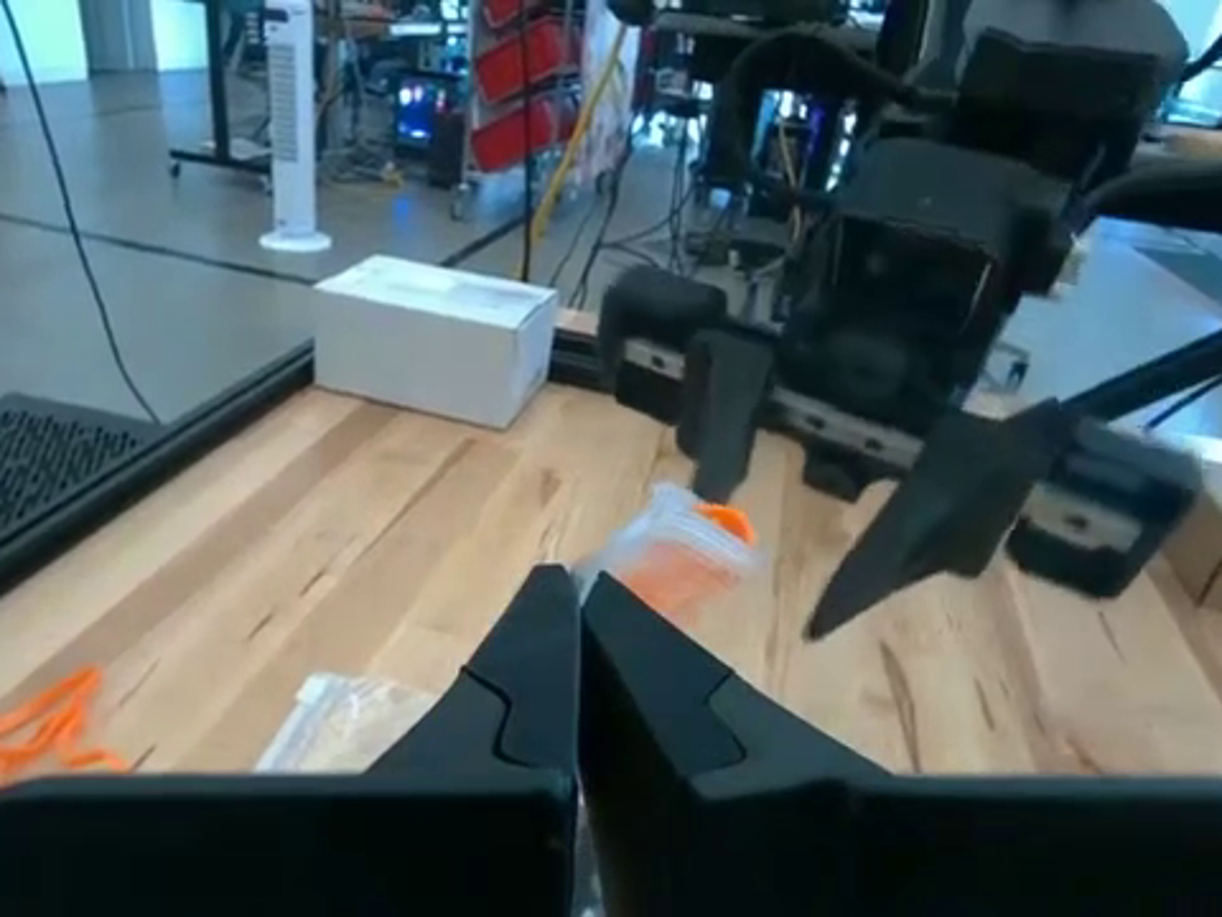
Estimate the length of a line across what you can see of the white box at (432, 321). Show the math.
Actual span ≈ 11.3 cm
Edges: (415, 409), (443, 269)
Span in pixels = √((443 − 415)² + (409 − 269)²) = 143 px
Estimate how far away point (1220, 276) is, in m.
3.385
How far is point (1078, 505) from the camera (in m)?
0.242
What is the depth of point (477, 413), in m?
0.601
